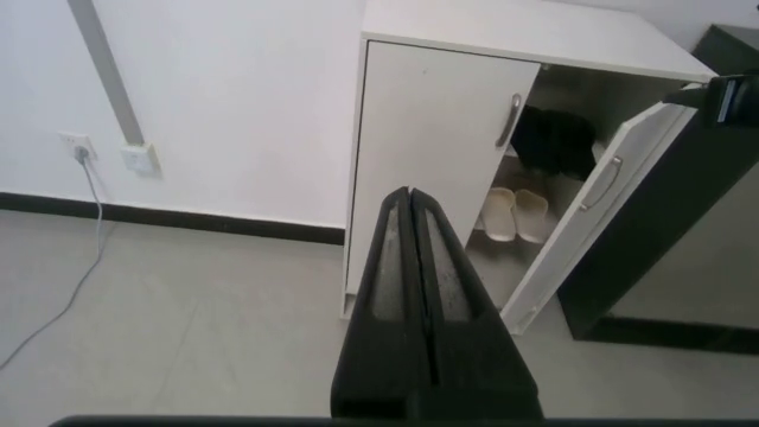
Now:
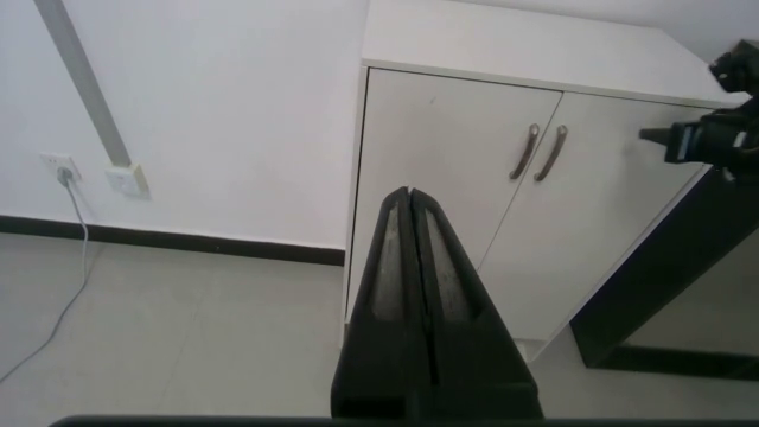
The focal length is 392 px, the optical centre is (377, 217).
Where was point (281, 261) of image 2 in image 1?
[285, 240]
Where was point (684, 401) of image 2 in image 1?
[665, 370]
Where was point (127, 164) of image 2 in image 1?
[141, 143]
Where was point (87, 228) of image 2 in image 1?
[101, 207]
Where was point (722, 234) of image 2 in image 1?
[693, 203]
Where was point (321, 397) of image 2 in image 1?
[323, 363]
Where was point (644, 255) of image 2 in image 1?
[625, 229]
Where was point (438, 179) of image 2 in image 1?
[431, 147]
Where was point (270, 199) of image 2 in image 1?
[275, 178]
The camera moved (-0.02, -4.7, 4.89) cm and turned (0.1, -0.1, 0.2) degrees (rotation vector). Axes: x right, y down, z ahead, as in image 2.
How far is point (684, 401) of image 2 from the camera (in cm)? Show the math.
Same point in image 1: (665, 370)
Lens distortion: small
Without the rotation = (665, 370) rotated by (-0.1, 0.1, -0.2) degrees = (667, 370)
Shift in y = 370 − 401 = -31 px
Pixels from centre = 370 − 217 = 153 px
Depth = (focal length × move down − pixels from centre × move ahead) / shift = (392 × (-4.7) − 153 × 4.89) / (-31) = (-1842.4 − 748.17) / (-31) = -2590.57 / (-31) = 83.6 cm
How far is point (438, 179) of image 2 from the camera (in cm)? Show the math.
Same point in image 1: (431, 147)
Lens distortion: small
Without the rotation = (431, 147) rotated by (-0.1, 0.1, -0.2) degrees = (431, 147)
Shift in y = 147 − 179 = -32 px
Pixels from centre = 147 − 217 = -70 px
Depth = (focal length × move down − pixels from centre × move ahead) / shift = (392 × (-4.7) − (-70) × 4.89) / (-32) = (-1842.4 − (-342.3)) / (-32) = -1500.1 / (-32) = 46.9 cm
